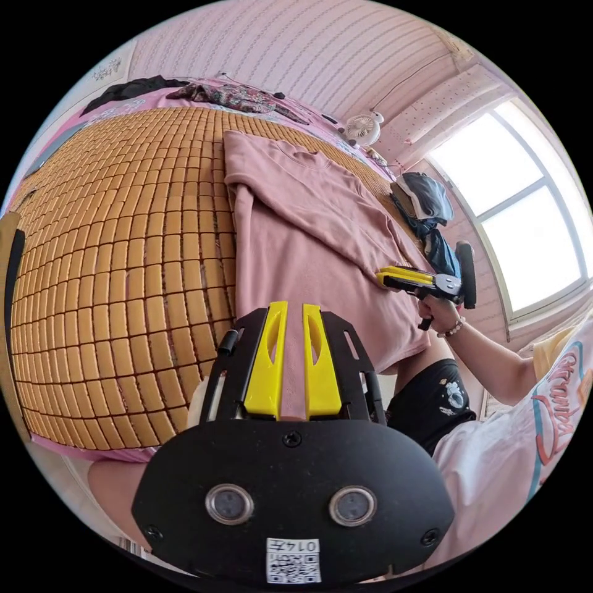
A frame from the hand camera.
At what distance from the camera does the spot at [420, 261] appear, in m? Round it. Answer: 0.53 meters
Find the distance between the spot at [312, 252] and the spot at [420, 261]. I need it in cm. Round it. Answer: 52 centimeters
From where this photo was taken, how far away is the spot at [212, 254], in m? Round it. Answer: 0.18 meters
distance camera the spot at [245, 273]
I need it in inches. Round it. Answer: 7 inches
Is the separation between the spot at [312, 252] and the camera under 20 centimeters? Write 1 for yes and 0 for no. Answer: 0
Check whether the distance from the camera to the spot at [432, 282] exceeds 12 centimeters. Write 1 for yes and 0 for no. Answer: 1
